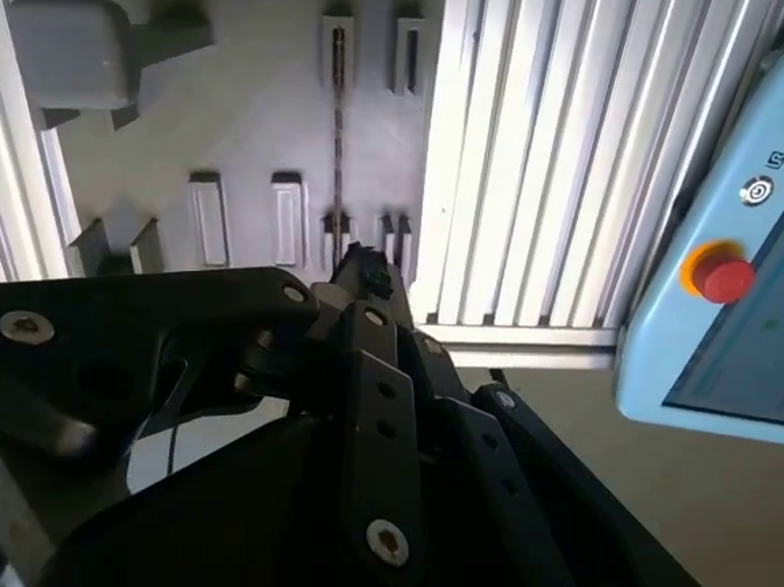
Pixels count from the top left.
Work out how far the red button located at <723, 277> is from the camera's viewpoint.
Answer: 12.0 in
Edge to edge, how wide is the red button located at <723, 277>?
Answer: 1.2 in
